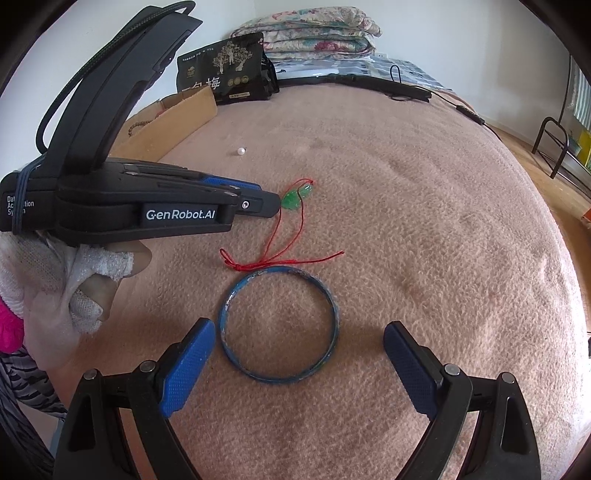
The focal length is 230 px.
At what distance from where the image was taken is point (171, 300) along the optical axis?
0.139 meters

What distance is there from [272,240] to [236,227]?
0.111 feet

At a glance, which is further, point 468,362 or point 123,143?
point 123,143

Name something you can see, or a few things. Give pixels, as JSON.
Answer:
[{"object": "blue bangle", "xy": [236, 360]}]

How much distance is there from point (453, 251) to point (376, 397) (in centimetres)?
11.1

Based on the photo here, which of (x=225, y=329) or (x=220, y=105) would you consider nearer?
(x=225, y=329)

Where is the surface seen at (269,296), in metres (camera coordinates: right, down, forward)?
(-0.017, 0.024, 0.135)

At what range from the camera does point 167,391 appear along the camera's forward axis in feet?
0.190

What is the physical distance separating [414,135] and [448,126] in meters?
0.103

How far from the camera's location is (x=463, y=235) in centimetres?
14.2

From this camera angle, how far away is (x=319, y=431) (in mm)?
89

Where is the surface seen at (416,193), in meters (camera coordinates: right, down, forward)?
(0.102, -0.054, 0.171)

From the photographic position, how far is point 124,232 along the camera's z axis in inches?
2.46

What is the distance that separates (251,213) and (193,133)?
0.270 meters

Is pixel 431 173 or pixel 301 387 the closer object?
pixel 301 387

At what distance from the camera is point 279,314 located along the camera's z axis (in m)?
0.128

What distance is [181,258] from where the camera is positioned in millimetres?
158

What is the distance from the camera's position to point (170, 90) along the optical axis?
0.612 meters
